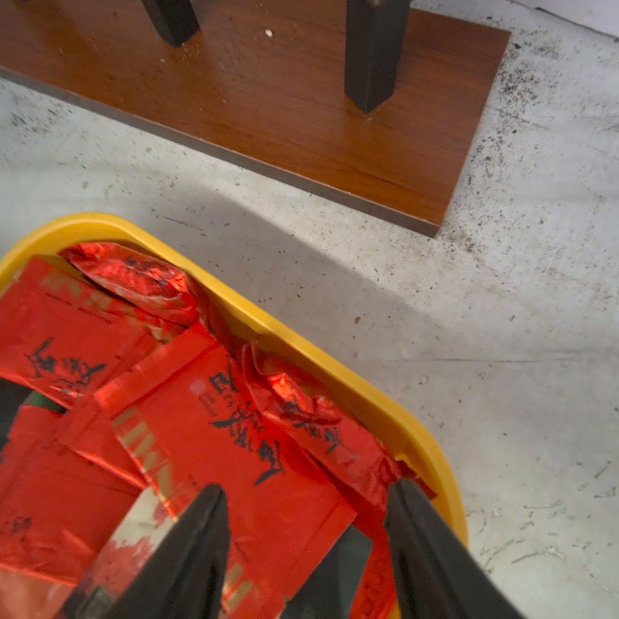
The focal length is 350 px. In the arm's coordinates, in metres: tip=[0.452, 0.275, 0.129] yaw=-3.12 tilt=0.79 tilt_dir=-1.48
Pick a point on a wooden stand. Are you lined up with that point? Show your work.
Wooden stand: at (241, 93)
Spot straight below the gripper: (316, 475)
Offset right in the picture ≈ -0.054 m
Offset up in the picture ≈ 0.229 m
Picture right, in the arm's axes = (cos(yaw), sin(yaw)) = (cos(-3.12), sin(-3.12)) = (-1.000, -0.022)
Picture up, in the arm's axes = (-sin(yaw), cos(yaw)) = (0.022, -1.000)
Move = offset right · picture right + offset up · picture up = -0.054 · (-1.000, -0.022) + 0.229 · (0.022, -1.000) = (0.059, -0.228) m
Goal = tip + move = (0.452, 0.275) + (0.059, -0.228) = (0.511, 0.047) m
Length of the move = √(0.059² + (-0.228)²) = 0.236 m
Lined up (within 0.02 m)? 0.236 ≥ 0.02, so no
